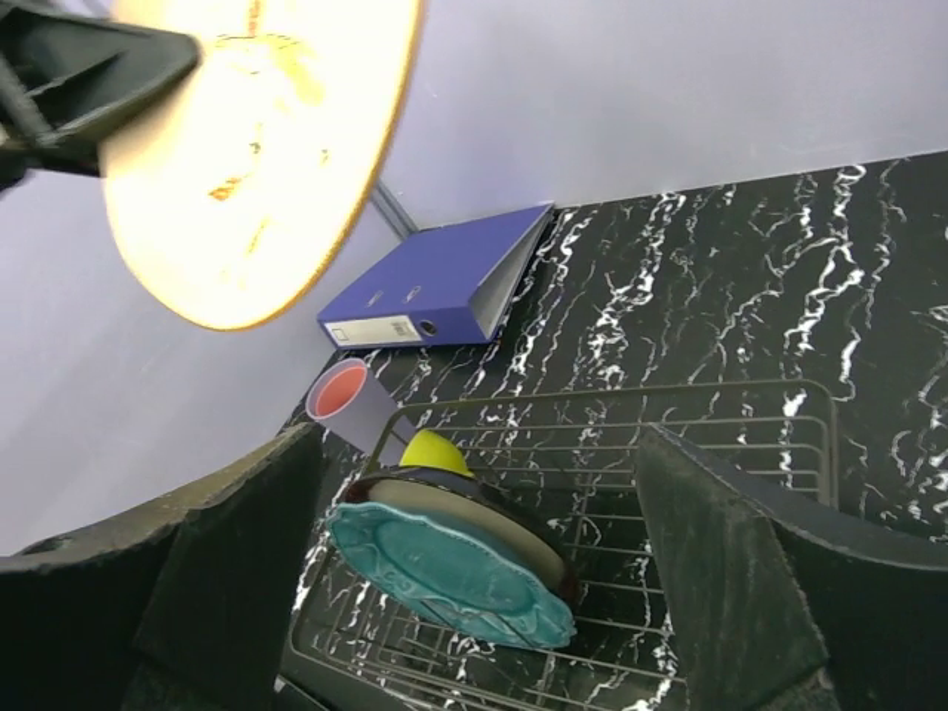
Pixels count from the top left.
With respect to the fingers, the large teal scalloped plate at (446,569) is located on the left.
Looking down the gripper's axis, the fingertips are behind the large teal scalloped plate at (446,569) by 10 cm.
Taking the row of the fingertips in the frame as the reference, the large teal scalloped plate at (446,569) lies below it.
